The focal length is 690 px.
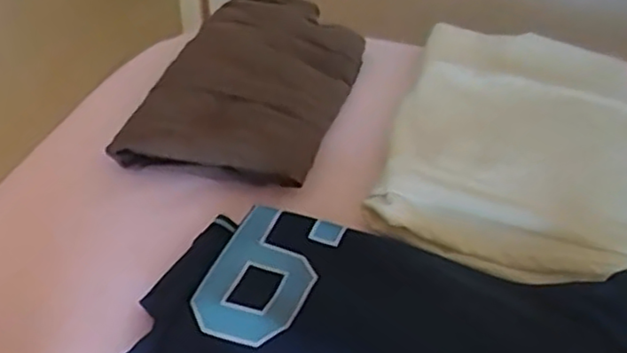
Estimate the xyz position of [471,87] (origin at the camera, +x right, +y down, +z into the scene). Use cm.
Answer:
(13.7, -7.7, 59.1)

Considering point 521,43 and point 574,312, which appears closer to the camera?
point 574,312

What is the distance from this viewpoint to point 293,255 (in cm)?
40.7

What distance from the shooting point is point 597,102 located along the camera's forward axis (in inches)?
23.17

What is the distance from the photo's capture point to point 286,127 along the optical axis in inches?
20.15

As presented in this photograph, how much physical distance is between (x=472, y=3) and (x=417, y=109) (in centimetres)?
62.7

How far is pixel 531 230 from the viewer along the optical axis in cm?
44.9

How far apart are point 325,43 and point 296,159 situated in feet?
0.523

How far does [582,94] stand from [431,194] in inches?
8.69

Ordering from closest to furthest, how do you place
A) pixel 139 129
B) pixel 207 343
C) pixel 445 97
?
pixel 207 343, pixel 139 129, pixel 445 97

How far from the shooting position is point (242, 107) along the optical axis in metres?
0.525

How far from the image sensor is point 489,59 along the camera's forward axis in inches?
25.14

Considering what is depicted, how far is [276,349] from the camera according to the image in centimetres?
35.8

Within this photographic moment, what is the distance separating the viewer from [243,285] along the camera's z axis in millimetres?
391

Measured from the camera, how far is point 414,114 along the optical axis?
54.4cm

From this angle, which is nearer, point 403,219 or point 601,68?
point 403,219

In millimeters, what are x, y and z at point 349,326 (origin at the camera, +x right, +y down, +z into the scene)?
(19, 81, 369)

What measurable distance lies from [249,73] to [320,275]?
0.696 feet

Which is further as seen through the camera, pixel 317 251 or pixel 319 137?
pixel 319 137

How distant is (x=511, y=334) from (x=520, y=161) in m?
0.170

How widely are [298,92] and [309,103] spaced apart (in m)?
0.012

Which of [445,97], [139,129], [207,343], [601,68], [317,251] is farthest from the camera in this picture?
[601,68]

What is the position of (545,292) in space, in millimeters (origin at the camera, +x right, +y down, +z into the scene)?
(133, 66, 391)
